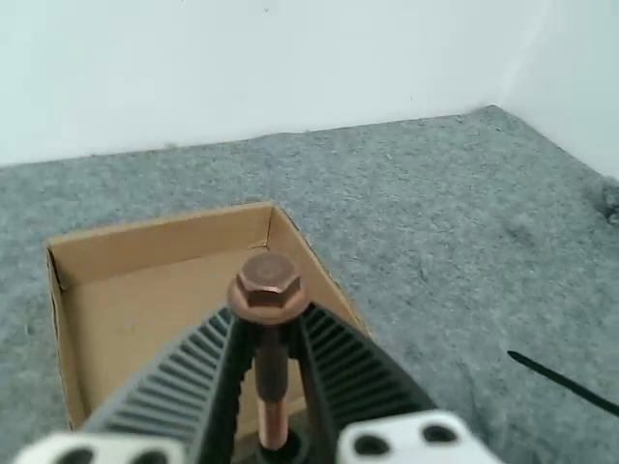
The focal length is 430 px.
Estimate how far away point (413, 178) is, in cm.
46.4
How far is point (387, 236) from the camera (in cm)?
39.5
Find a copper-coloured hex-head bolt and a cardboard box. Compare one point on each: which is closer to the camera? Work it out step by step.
Copper-coloured hex-head bolt: pixel (267, 294), depth ≈ 11.3 cm
Cardboard box: pixel (132, 284), depth ≈ 31.6 cm
Depths: 11.3 < 31.6
Answer: copper-coloured hex-head bolt
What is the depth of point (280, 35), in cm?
48.1
